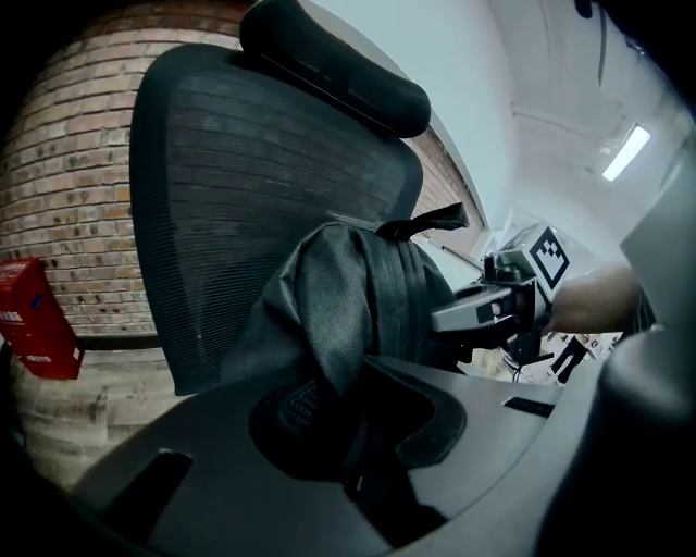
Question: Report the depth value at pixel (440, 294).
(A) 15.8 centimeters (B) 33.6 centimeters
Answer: A

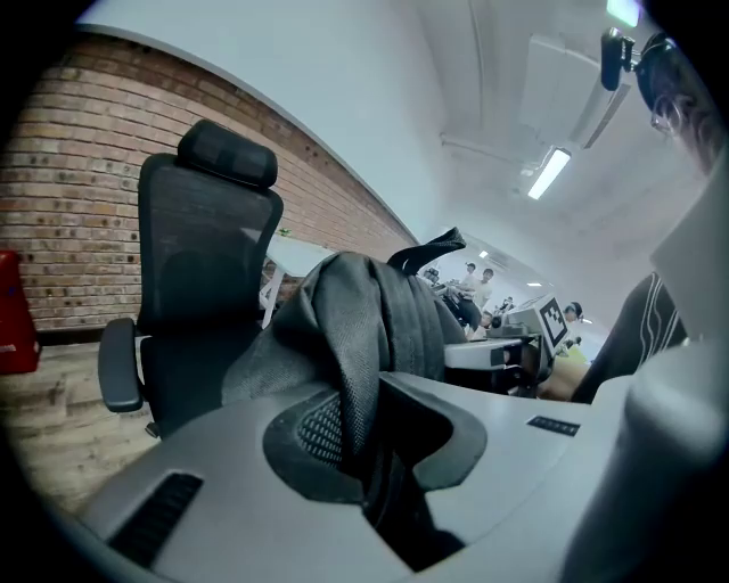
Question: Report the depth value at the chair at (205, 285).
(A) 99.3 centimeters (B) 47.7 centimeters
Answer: B

